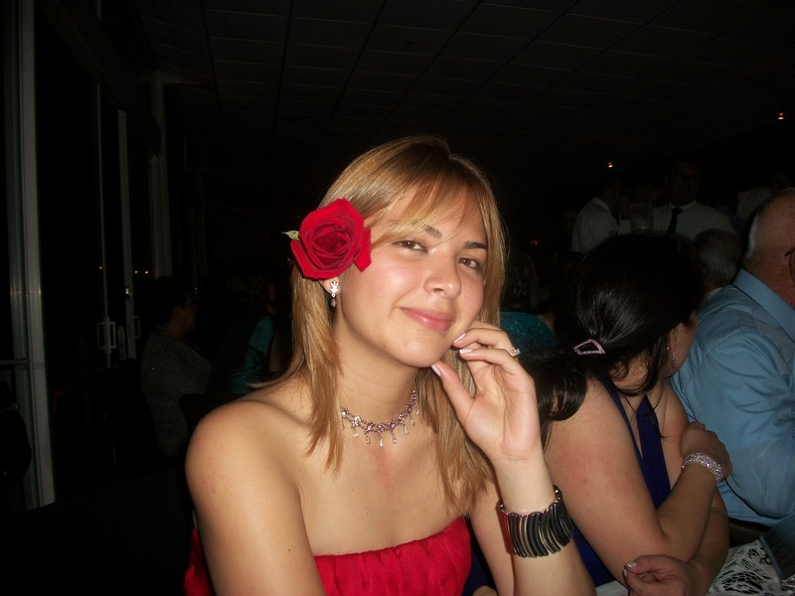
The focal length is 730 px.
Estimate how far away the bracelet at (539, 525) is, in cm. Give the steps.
Edges: (504, 538), (571, 519)
Physical span ≈ 6.7 cm
Apparent span = √((571 − 504)² + (538 − 519)²) = 70 px
Depth = focal length × physical span ÷ apparent span = 730 × 6.7 ÷ 70 = 69.9 cm
